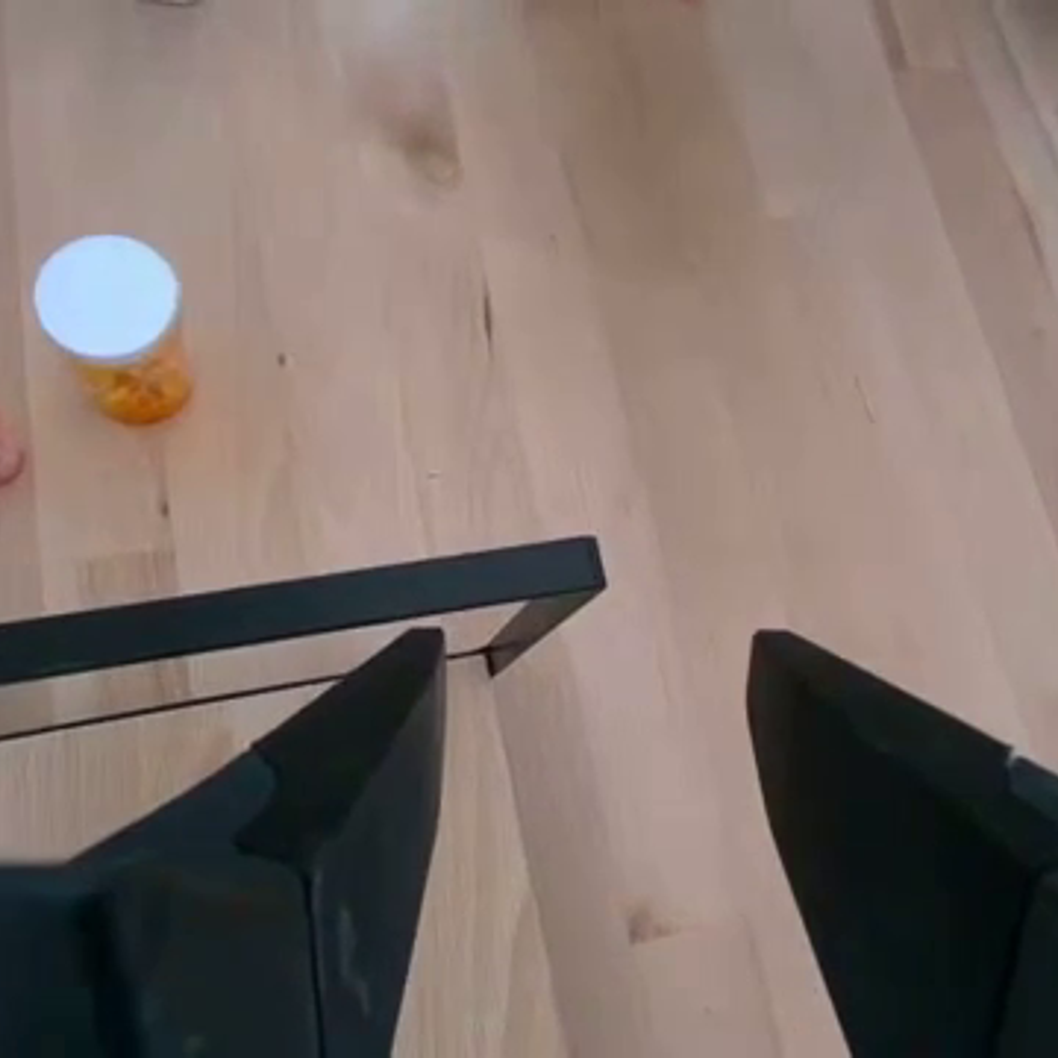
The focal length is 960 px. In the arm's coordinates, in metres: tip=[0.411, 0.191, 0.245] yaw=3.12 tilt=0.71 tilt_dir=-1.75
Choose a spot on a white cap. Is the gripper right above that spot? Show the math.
White cap: at (110, 280)
Where the gripper would land: (457, 801)
Offset right in the picture ≈ -0.123 m
Offset up in the picture ≈ 0.161 m
Picture right, in the arm's axes = (cos(yaw), sin(yaw)) = (cos(3.12), sin(3.12)) = (-1.000, 0.022)
Picture up, in the arm's axes = (-sin(yaw), cos(yaw)) = (-0.022, -1.000)
Move = offset right × picture right + offset up × picture up = -0.123 × (-1.000, 0.022) + 0.161 × (-0.022, -1.000) = (0.119, -0.164) m
New position = tip + move = (0.411, 0.191) + (0.119, -0.164) = (0.530, 0.027) m
Length of the move = √(0.119² + (-0.164)²) = 0.203 m
Lined up (within 0.02 m)? 0.203 ≥ 0.02, so no
